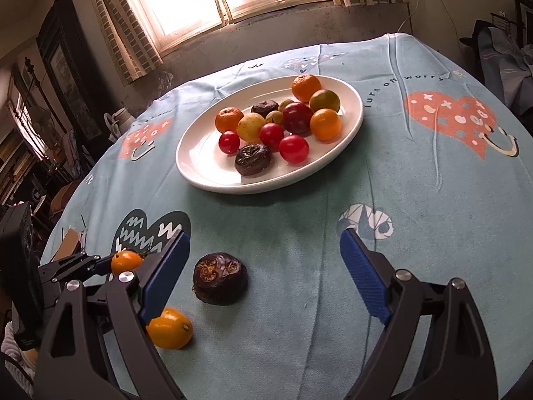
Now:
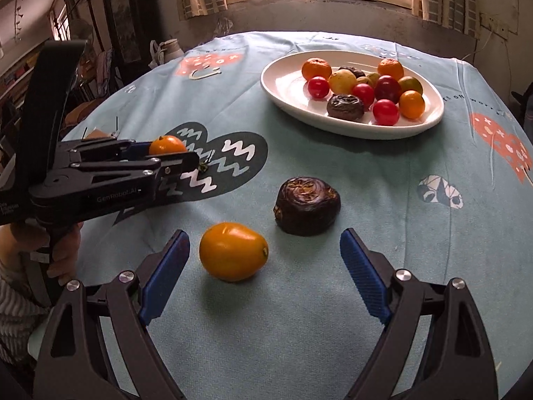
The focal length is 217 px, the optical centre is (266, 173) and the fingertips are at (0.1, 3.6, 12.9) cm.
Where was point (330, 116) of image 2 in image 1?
[239, 174]
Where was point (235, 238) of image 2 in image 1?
[160, 321]
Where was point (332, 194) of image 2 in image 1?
[232, 268]
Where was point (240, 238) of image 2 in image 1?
[164, 321]
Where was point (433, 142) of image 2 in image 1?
[356, 158]
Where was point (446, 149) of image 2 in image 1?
[372, 162]
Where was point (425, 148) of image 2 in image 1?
[346, 170]
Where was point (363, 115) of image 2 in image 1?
[270, 162]
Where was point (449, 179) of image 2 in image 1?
[374, 203]
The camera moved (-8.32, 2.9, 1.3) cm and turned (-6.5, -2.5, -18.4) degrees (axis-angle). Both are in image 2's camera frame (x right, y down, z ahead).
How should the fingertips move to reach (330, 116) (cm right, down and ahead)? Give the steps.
Match in image 1: (239, 174)
Lens distortion: small
With the camera's turn undone = (239, 174) rotated by (6.5, 2.5, 18.4) degrees = (253, 143)
Shift in x = 253 - 330 = -77 px
Pixels from centre = 253 - 266 = -13 px
Depth = (focal length * move right - pixels from centre * move ahead) / shift = (217 * (-8.32) - (-13) * 1.3) / (-77) = (-1805.44 - (-16.9)) / (-77) = -1788.54 / (-77) = 23.2 cm
Right of the camera: about 7.2 cm
Down from the camera: about -6.6 cm
Offset = (right, down, depth) - fingertips = (7.2, -6.6, 23.2) - (0.1, 3.6, 12.9) = (7.1, -10.2, 10.3) cm
If I closed now, would that point be between the fingertips? no
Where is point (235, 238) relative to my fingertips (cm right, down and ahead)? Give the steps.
Match in image 1: (160, 321)
Lens distortion: too large to triangulate
Depth by eye: about 11.8 cm
Right of the camera = (x - centre x) * depth / focal length = (235 - 266) * 11.8 / 217 = -1.7 cm
Down from the camera = (y - centre y) * depth / focal length = (238 - 173) * 11.8 / 217 = 3.5 cm
Offset = (right, down, depth) - fingertips = (-1.7, 3.5, 11.8) - (0.1, 3.6, 12.9) = (-1.8, -0.1, -1.1) cm
If I closed now, would that point be between the fingertips? yes
